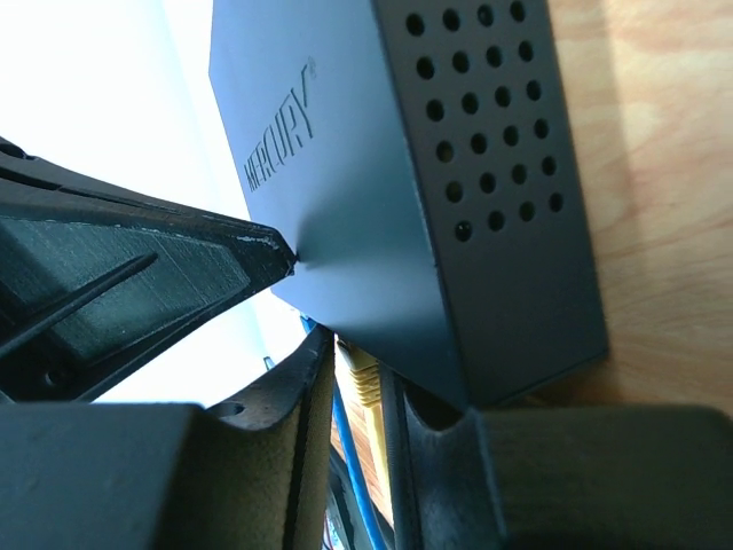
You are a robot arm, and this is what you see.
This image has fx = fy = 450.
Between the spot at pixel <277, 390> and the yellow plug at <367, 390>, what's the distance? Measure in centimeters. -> 5.9 cm
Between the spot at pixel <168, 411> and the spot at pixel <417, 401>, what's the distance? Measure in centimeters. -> 5.4 cm
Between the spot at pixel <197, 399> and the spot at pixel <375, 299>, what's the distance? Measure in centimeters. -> 68.7 cm
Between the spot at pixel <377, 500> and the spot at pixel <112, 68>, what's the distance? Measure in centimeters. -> 68.6 cm
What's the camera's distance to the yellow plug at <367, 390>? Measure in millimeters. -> 142 mm
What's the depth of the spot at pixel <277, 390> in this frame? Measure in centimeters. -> 8.8 cm
